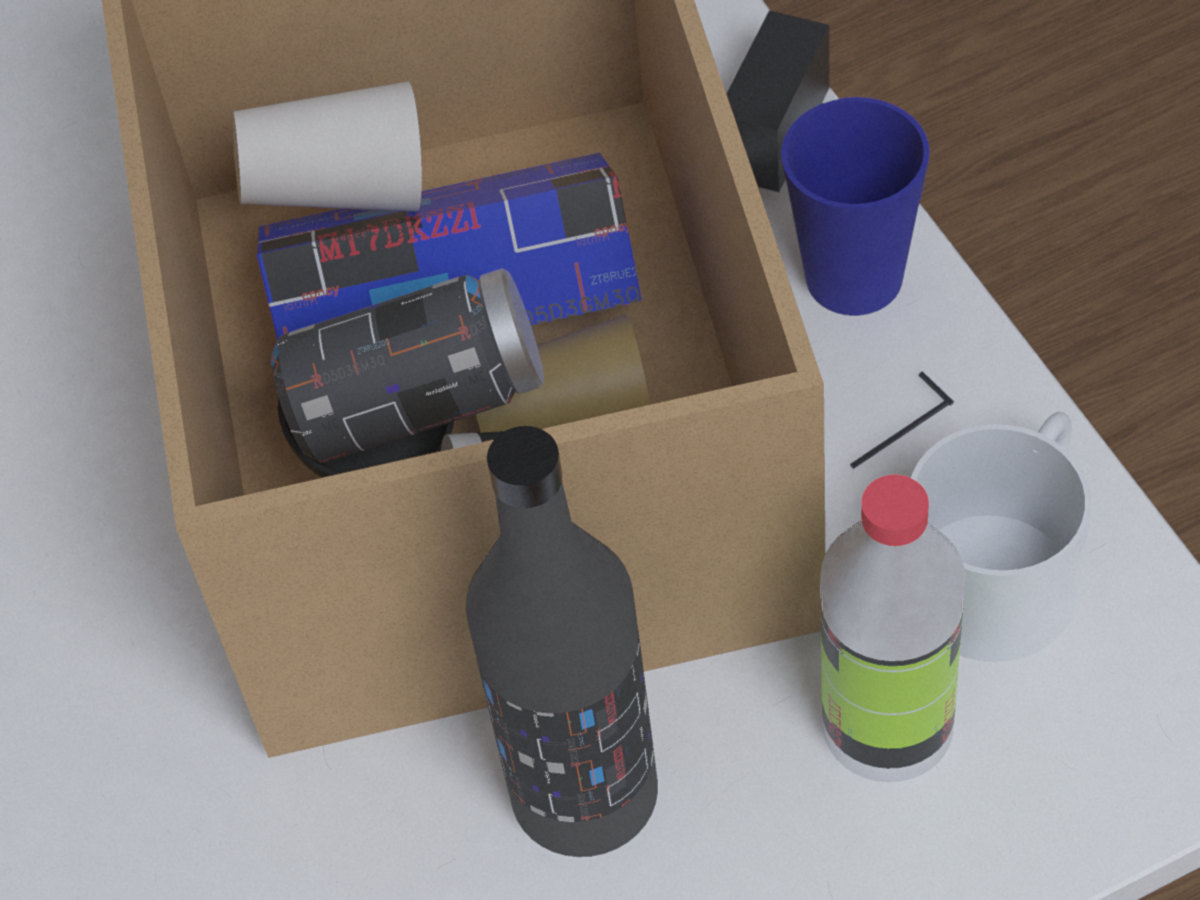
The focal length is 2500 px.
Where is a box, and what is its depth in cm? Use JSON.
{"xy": [458, 235], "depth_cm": 136.5}
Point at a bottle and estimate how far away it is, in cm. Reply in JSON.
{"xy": [560, 661], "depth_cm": 109.8}
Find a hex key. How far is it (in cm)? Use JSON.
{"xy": [910, 426], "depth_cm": 138.3}
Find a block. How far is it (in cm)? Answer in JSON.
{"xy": [778, 89], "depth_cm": 146.4}
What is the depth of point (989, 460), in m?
1.30
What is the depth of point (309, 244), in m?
1.36
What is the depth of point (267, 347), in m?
1.45
